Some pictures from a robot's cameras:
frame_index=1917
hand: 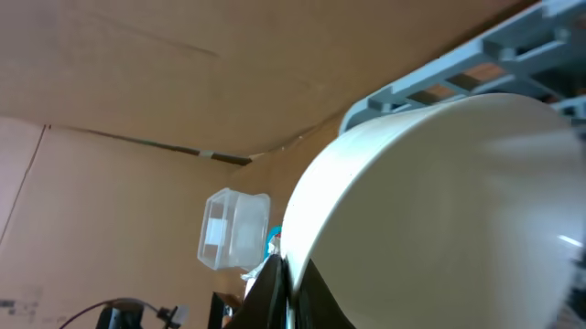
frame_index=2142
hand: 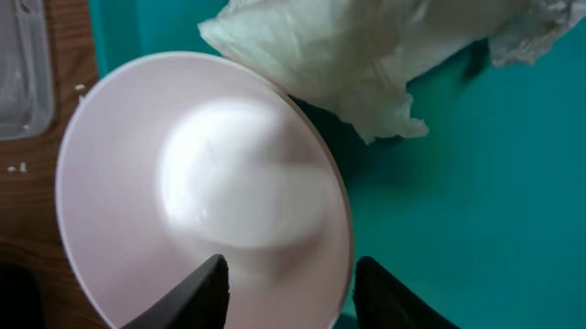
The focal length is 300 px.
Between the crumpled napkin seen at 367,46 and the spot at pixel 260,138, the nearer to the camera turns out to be the crumpled napkin seen at 367,46.
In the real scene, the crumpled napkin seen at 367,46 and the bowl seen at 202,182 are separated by 4.2 inches, point to point.
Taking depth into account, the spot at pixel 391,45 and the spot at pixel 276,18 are 1.2 inches apart.
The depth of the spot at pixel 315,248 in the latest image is 5.3 inches.
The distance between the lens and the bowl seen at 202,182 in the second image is 6.0 inches.
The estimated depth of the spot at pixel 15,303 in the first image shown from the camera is 36.4 inches.
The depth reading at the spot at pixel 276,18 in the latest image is 3.2 inches.
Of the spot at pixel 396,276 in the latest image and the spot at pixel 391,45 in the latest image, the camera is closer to the spot at pixel 391,45 in the latest image.
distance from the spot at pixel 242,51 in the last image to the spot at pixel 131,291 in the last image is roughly 4.6 inches
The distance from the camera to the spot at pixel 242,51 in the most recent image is 3.4 inches.
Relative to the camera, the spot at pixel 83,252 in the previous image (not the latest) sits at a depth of 39.8 inches.
